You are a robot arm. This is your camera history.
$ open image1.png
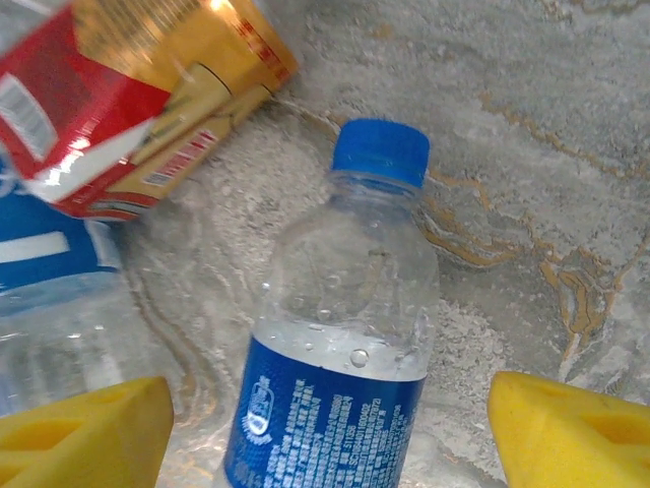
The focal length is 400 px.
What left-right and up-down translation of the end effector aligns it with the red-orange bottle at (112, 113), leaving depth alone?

Left by 64 millimeters and up by 57 millimeters.

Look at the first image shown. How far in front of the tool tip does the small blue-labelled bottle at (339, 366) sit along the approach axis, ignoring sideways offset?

9 millimeters.

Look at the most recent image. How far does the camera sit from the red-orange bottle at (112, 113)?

116 millimeters.

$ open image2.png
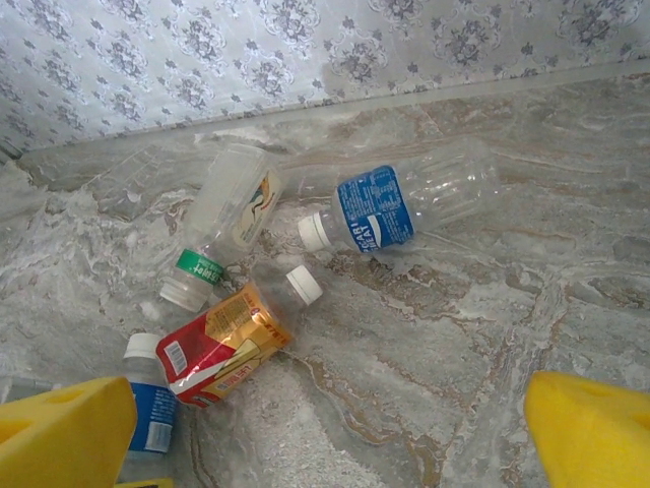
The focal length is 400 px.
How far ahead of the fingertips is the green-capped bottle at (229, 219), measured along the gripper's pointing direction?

266 millimeters.

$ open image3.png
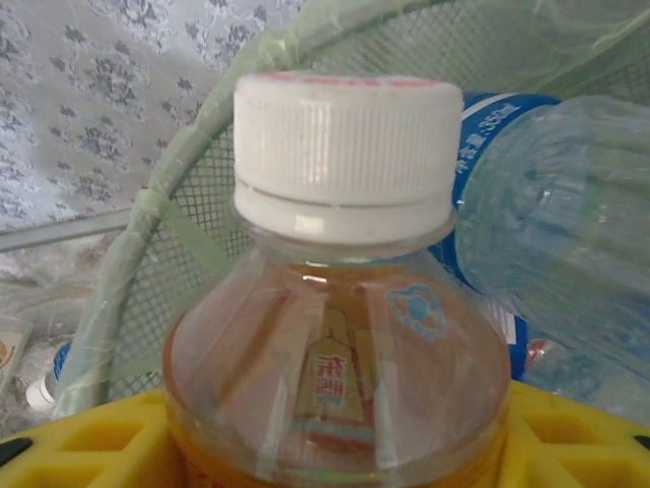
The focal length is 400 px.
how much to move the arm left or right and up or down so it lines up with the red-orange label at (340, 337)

Right by 1 millimeter and up by 32 millimeters.

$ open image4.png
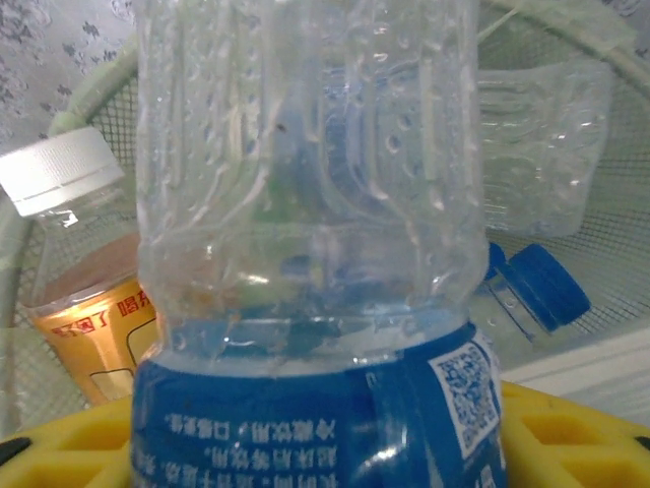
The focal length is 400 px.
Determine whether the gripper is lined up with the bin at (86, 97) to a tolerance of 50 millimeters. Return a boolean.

False

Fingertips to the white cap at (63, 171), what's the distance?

111 millimeters.

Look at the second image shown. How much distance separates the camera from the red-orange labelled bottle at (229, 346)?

288 millimeters.

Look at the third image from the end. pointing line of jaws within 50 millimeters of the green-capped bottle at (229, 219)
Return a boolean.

False

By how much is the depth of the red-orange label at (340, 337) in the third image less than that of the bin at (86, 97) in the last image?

84 millimeters.

